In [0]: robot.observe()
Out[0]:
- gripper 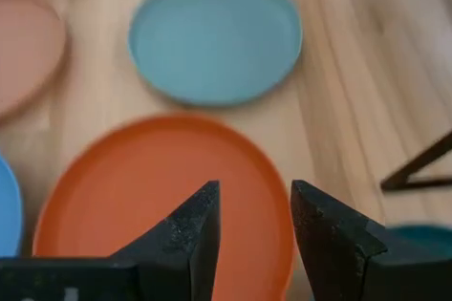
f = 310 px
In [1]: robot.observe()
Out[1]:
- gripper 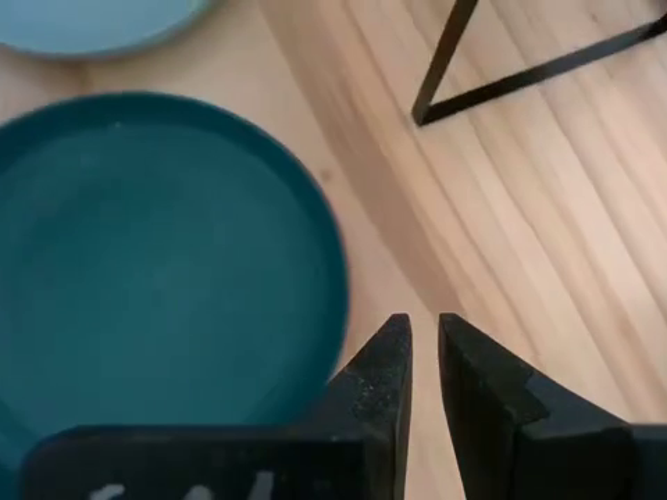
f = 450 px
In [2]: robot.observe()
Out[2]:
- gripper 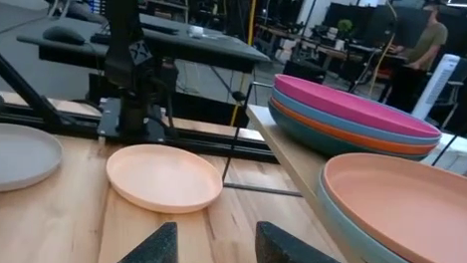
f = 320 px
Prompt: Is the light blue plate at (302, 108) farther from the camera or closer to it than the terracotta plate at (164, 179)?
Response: closer

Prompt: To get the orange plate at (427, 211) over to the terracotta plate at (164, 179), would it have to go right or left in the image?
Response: left

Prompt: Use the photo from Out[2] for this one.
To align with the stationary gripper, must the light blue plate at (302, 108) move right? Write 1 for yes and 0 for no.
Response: 0

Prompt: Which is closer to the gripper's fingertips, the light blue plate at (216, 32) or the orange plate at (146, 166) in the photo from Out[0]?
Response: the orange plate

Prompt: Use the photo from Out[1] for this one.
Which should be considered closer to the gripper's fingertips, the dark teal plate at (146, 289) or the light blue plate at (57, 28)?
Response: the dark teal plate

